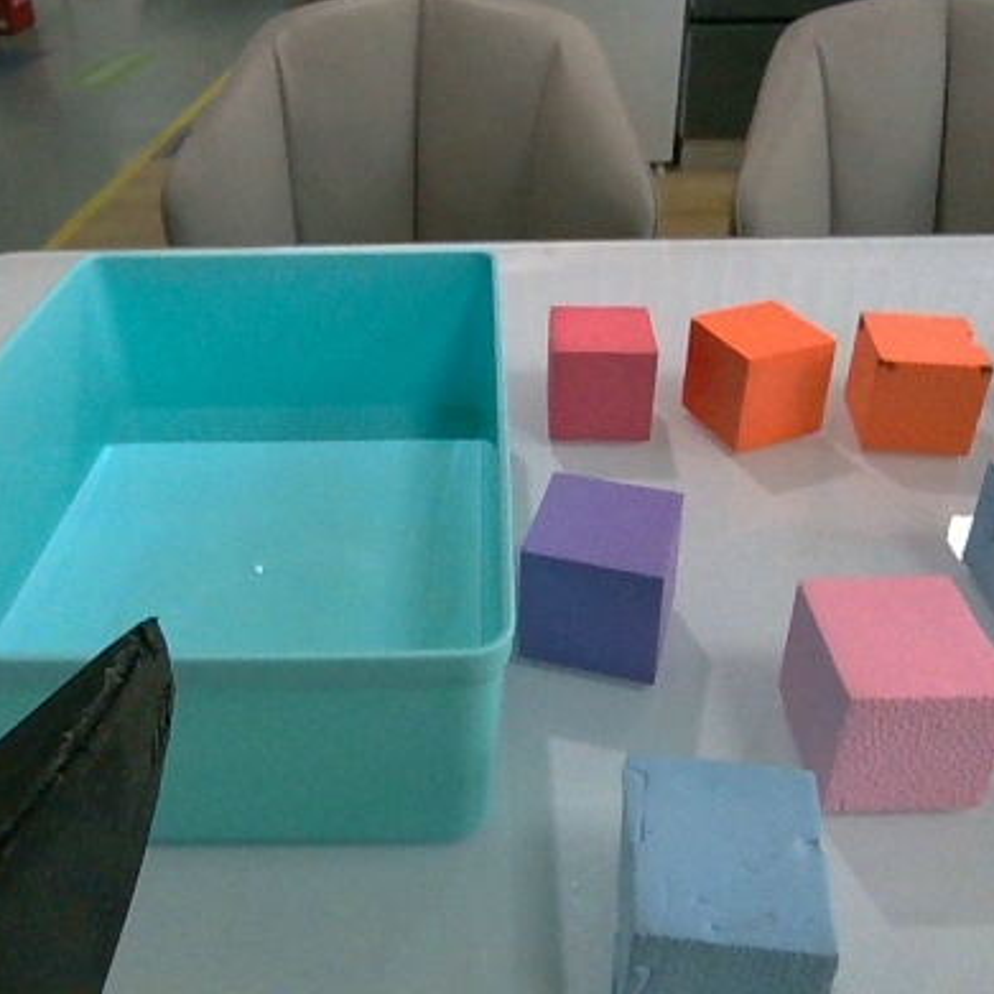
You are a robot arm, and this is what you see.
Q1. In a left-right flipped copy of this image, is the gripper to the left or right of the blue block at (725, 872)?
A1. right

Q2. Would a right-to-left scan of this photo reach the pink block at (888, 681) before the blue block at (725, 872)?
A2. yes

Q3. If every pixel's x were replaced by width minus x, which side would the pink block at (888, 681) land on, left or right?
A3. left

